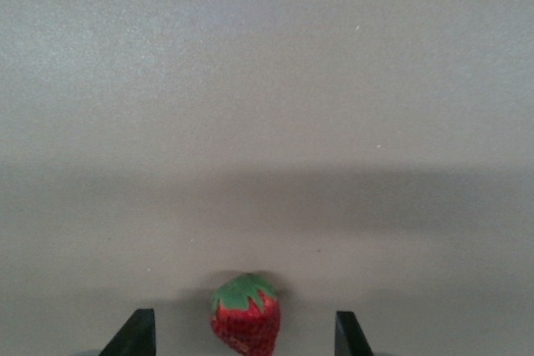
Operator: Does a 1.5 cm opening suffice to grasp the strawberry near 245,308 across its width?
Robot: Nope
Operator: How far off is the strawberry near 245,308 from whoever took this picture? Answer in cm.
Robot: It's about 16 cm away.
